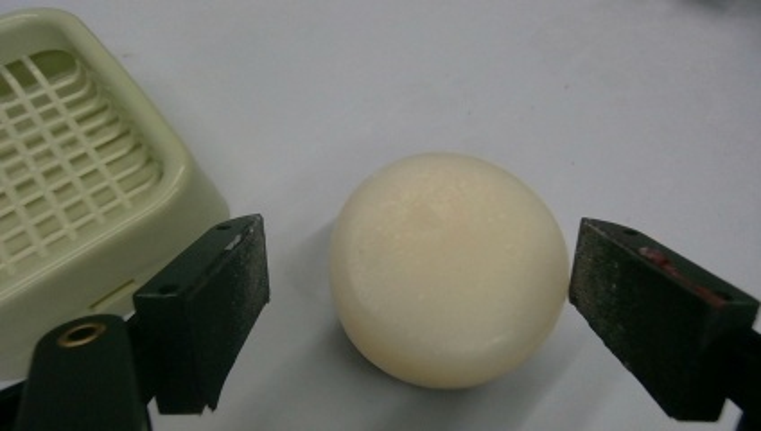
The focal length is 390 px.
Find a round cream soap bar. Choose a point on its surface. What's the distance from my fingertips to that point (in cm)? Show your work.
Where the fingertips would meet: pixel (413, 241), depth ≈ 11.4 cm
Round cream soap bar: pixel (451, 255), depth ≈ 10.0 cm
Forward = object depth - fingertip depth = 10.0 - 11.4 = -1.4 cm
Right of the fingertips ≈ 0.9 cm
Down from the fingertips ≈ 0.3 cm
Distance = √(forward² + right² + down²) = √((-1.4)² + 0.9² + 0.3²) = 1.7 cm
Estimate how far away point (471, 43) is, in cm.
20.4
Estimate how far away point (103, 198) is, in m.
0.128
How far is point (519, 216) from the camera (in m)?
0.106
